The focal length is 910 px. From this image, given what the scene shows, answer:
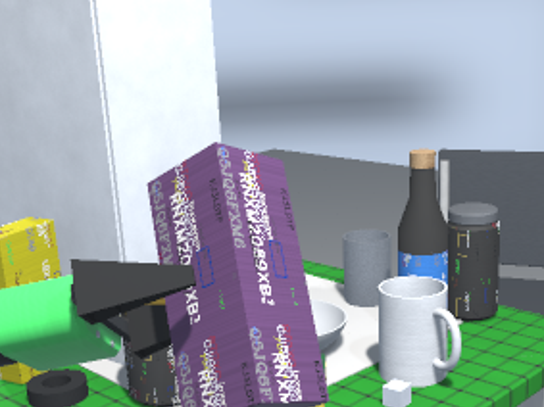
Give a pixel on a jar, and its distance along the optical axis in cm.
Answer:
(473, 262), 112.7 cm

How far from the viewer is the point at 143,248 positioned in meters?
1.053

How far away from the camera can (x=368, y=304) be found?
122.2cm

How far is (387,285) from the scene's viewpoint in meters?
1.014

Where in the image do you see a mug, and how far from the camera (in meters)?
[366,265], 1.209 meters

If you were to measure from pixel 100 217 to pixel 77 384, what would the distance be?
0.621 feet

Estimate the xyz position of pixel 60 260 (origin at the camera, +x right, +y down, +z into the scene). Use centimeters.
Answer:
(-25.6, 7.1, 111.6)

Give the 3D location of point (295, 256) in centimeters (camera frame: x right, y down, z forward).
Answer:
(1.6, 3.8, 63.3)

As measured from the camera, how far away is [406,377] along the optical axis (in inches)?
38.45

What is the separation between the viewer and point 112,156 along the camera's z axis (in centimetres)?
100.9

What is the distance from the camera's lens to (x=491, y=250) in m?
1.128

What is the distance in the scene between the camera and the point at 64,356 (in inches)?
24.83

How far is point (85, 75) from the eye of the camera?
39.49 inches

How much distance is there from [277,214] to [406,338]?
1.259ft

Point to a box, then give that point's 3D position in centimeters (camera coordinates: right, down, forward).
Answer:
(237, 290), at (-2.2, 5.7, 58.2)
